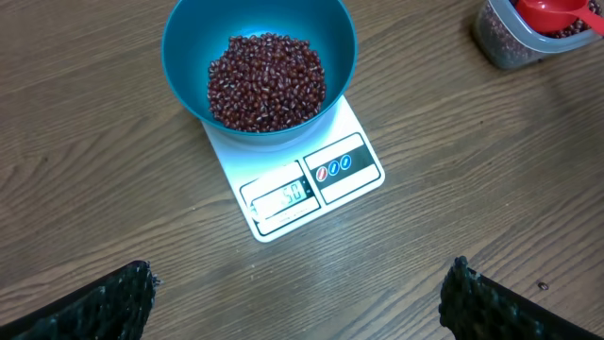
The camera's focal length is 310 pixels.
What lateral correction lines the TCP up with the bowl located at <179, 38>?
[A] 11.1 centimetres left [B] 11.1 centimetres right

A

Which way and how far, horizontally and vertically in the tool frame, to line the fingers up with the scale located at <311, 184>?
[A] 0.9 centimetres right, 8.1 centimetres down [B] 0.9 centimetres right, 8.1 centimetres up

A

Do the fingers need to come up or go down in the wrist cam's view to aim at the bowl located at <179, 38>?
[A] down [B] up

B

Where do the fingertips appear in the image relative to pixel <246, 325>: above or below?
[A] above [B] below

A

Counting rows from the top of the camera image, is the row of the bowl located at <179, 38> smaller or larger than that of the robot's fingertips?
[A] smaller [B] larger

A

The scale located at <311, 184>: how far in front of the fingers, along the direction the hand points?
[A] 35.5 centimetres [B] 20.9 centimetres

B

